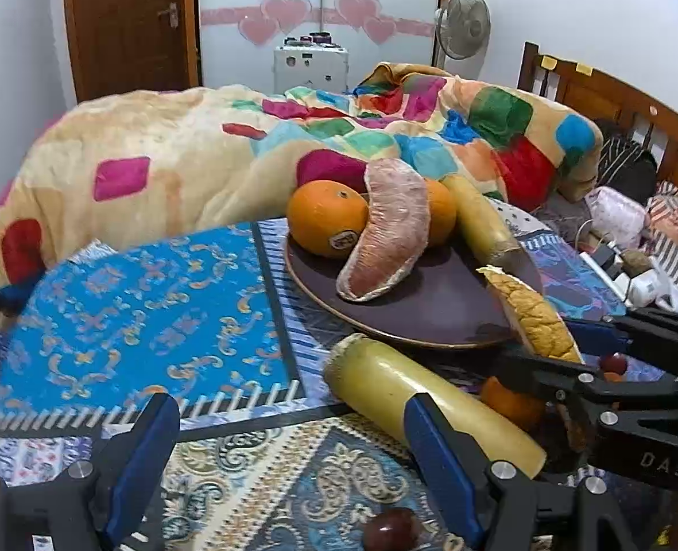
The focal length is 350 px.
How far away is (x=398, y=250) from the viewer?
22.1 cm

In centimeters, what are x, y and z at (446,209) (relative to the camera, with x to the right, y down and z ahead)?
(8.3, -5.1, 25.9)

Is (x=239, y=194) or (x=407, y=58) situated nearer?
(x=239, y=194)

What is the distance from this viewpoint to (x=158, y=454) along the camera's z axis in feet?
0.265

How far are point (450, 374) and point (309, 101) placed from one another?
957mm

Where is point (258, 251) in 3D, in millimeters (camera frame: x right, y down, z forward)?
(-65, -20, 278)

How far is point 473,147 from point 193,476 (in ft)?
2.287

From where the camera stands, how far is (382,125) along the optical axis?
69.3cm

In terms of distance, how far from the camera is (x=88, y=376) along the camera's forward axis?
0.167 metres

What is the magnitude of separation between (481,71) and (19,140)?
2.617m

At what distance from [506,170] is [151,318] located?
658mm

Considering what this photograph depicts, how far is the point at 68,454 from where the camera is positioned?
125 mm

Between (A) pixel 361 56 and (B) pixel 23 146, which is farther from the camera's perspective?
(A) pixel 361 56

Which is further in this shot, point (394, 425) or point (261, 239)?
point (261, 239)

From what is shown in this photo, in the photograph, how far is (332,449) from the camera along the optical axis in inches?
6.05

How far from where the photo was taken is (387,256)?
0.724 feet

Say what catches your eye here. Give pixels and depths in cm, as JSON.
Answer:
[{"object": "patterned cloth", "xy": [154, 314], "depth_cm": 21.4}, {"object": "small dark red fruit", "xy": [390, 530], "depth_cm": 11.3}, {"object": "colourful blanket", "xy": [235, 154], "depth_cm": 50.6}]

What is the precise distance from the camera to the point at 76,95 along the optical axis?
181.2 centimetres
